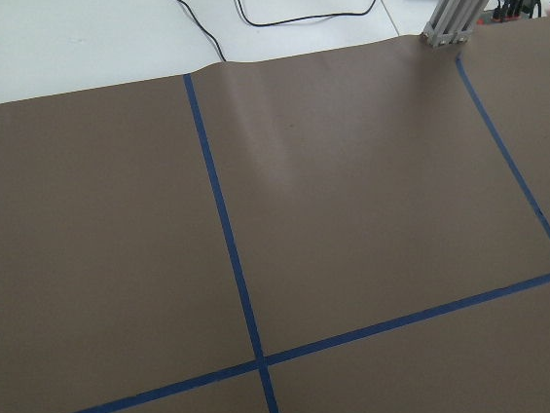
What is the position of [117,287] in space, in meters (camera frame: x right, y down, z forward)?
(-0.175, 0.090, 0.504)

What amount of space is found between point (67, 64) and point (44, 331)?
46.6 cm

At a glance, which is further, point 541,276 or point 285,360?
point 541,276

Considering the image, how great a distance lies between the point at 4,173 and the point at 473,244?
22.80 inches

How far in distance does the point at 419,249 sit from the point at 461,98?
251 millimetres

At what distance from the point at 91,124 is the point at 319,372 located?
0.416 metres

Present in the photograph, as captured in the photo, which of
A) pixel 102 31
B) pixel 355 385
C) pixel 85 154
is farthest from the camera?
pixel 102 31

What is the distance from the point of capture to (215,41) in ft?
2.638

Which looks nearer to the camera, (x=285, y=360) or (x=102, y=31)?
(x=285, y=360)

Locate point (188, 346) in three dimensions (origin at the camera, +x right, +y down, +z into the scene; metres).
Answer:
(-0.093, 0.150, 0.483)

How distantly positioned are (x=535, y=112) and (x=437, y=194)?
0.219 meters

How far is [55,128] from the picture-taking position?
0.584 meters

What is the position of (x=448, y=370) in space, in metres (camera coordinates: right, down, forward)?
(0.191, 0.181, 0.491)

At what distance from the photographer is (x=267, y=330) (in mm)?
495

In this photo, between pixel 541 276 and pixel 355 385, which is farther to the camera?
pixel 541 276

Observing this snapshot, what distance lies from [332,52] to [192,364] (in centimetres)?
47.3

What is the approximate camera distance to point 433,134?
62.4cm

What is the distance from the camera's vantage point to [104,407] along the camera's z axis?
17.78 inches

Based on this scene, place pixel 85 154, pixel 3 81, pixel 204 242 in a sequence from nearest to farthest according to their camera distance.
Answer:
1. pixel 204 242
2. pixel 85 154
3. pixel 3 81

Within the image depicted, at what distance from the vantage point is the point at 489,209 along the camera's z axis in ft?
1.904

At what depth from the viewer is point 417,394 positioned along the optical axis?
18.81 inches

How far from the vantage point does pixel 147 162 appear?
57.3 cm

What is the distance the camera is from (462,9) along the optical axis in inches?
24.75
